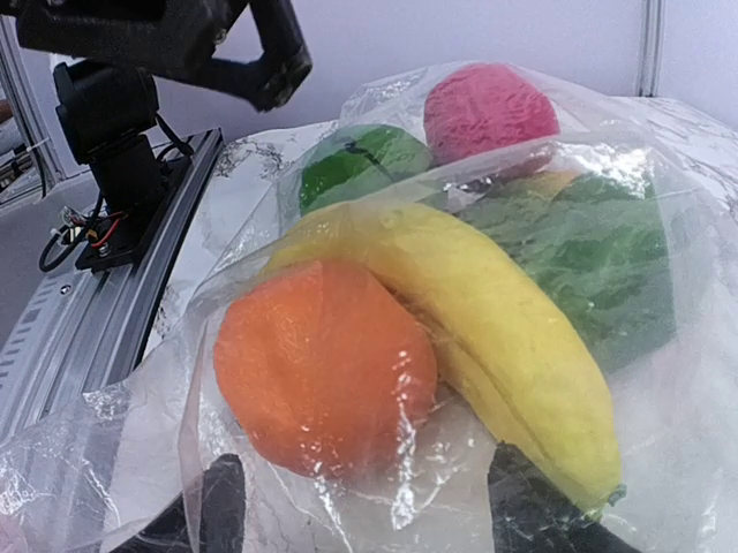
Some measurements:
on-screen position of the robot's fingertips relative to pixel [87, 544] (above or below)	above
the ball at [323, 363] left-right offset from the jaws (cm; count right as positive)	-1
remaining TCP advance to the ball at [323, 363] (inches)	1
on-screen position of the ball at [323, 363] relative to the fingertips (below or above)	above
